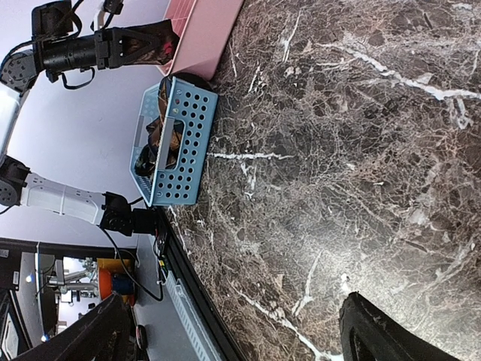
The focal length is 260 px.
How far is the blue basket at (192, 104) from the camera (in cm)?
40.5
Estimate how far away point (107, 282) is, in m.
0.754
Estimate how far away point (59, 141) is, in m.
0.627
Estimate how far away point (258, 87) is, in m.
0.313
